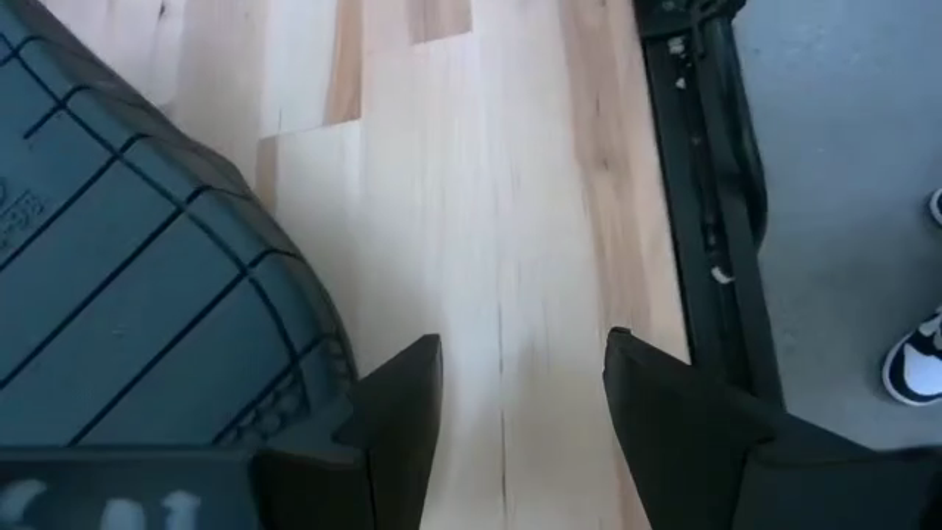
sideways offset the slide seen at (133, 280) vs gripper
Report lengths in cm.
left 9.8
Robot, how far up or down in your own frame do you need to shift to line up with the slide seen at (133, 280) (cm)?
up 1.2
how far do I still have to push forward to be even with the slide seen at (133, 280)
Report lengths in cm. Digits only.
1.6
